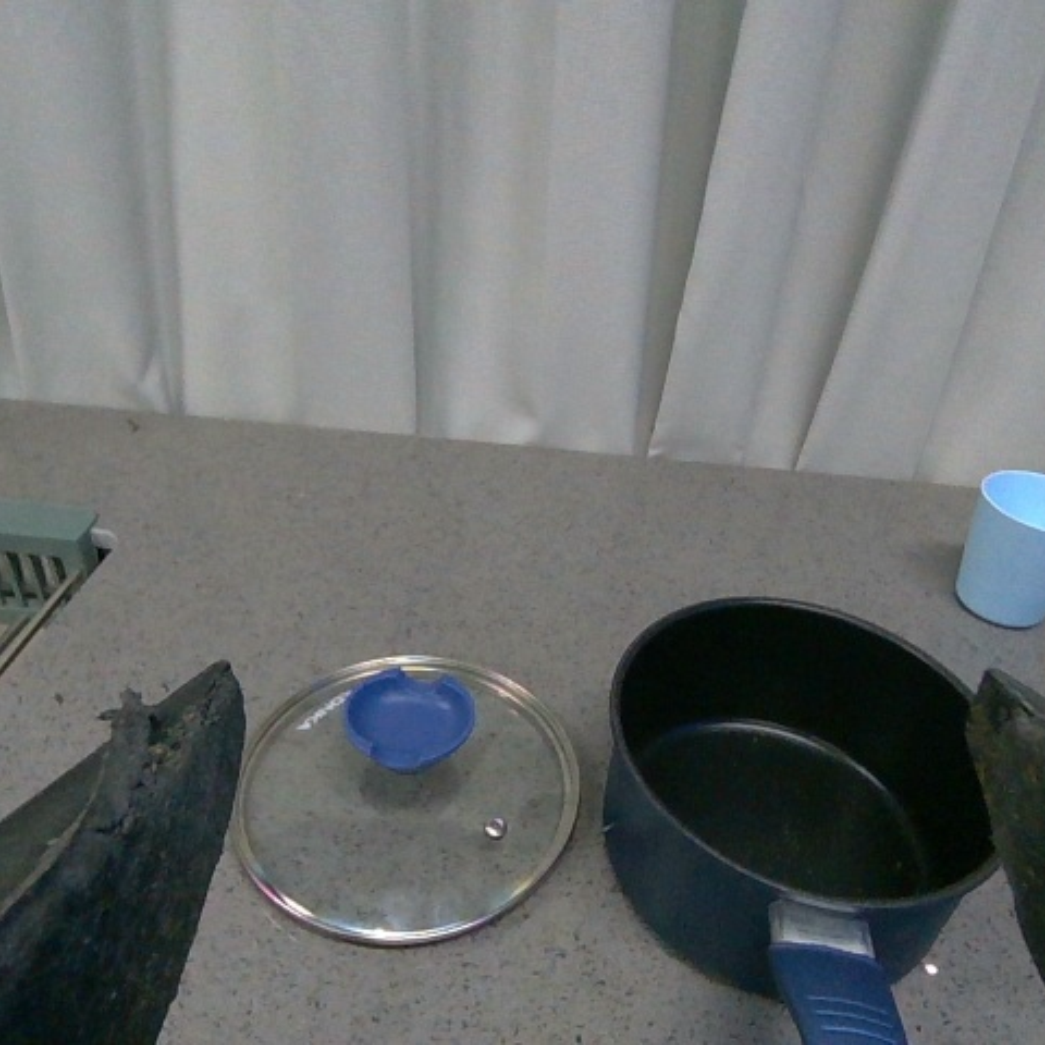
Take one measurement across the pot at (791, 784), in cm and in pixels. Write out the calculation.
Physical size ≈ 17.2 cm
Opposite edges: (701, 969), (877, 630)
Apparent size = √((877 - 701)² + (969 - 630)²) = 382 px
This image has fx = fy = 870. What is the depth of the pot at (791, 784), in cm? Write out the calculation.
Distance from the camera = focal length · physical size / apparent size = 870 · 17.2 / 382 = 39.2 cm
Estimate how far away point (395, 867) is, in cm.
38.9
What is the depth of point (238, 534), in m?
0.607
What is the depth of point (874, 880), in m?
0.390
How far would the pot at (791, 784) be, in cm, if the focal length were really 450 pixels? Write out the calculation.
Distance from the camera = focal length · physical size / apparent size = 450 · 17.2 / 382 = 20.3 cm
